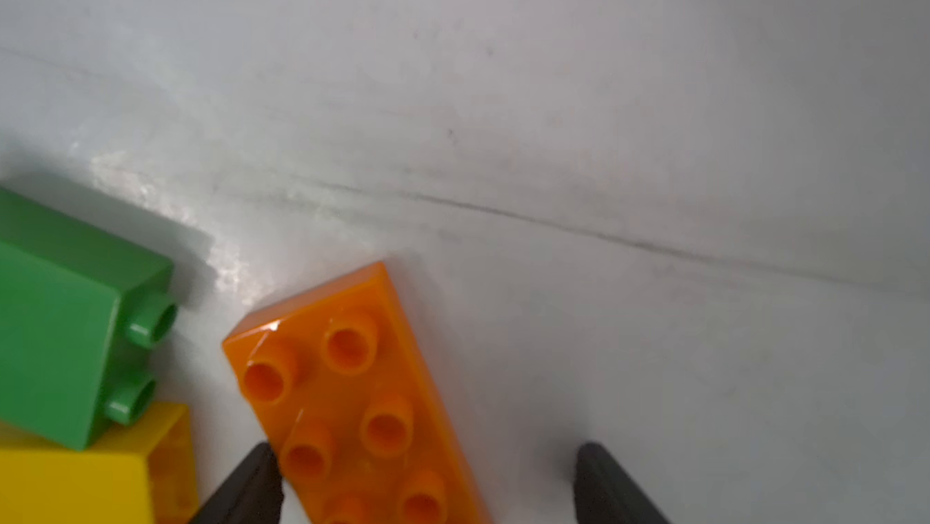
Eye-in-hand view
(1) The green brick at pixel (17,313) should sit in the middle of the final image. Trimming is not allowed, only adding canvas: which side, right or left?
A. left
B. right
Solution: A. left
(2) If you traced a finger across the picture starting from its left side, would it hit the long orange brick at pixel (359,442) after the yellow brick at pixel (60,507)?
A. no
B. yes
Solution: B. yes
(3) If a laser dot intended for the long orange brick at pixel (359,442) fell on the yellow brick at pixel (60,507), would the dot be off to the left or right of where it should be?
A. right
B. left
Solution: B. left
